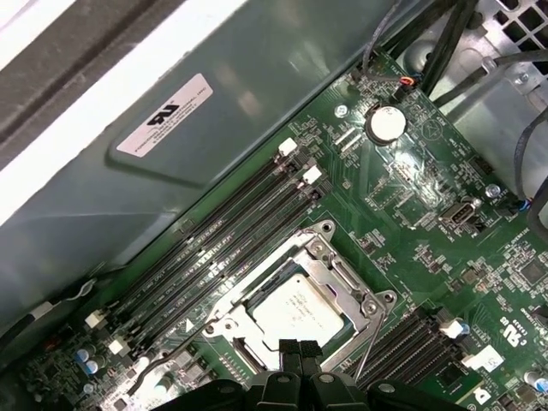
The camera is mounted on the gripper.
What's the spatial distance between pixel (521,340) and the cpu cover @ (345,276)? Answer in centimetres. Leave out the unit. 11.2
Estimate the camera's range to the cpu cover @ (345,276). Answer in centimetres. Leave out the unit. 19.5
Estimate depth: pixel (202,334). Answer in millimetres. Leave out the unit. 206
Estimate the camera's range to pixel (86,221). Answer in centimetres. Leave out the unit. 11.6
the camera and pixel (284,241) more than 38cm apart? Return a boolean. false
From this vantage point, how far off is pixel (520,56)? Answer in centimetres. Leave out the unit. 20.0
